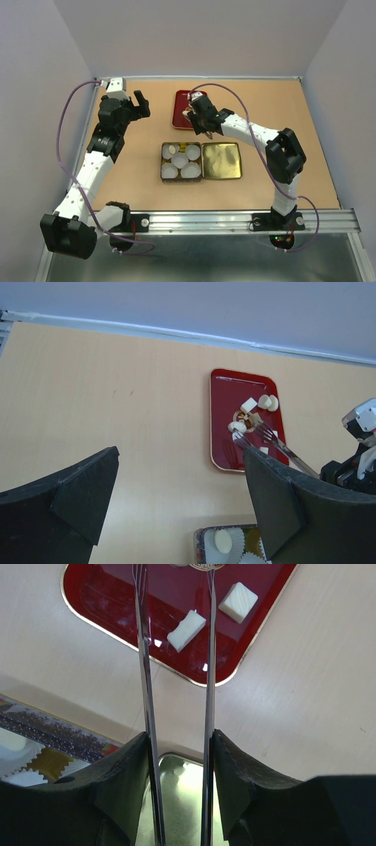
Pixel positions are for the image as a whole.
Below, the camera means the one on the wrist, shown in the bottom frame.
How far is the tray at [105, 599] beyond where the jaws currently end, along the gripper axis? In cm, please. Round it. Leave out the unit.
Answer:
13
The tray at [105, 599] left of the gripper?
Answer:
Yes.
